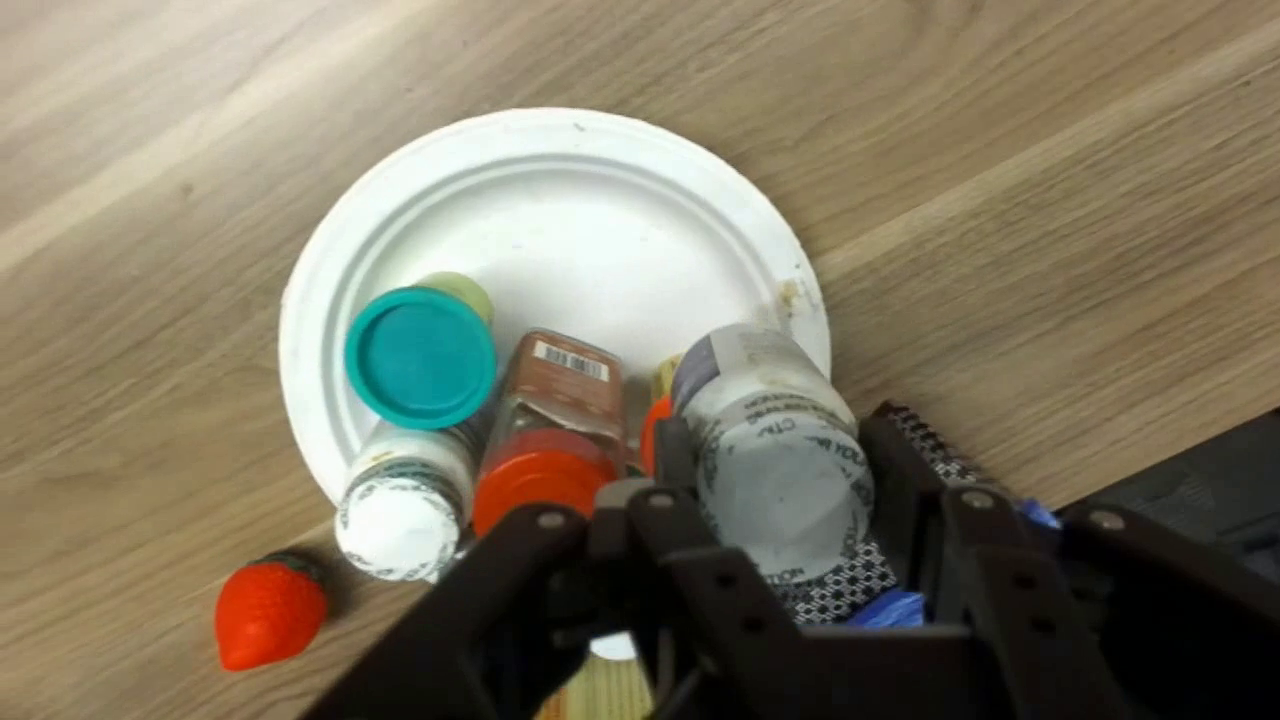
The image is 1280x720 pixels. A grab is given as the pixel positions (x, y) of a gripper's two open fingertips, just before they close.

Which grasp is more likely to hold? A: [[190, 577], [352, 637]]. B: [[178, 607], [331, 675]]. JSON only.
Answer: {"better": "A", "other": "slips"}

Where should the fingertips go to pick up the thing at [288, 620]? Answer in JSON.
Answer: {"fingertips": [[215, 546], [316, 654]]}

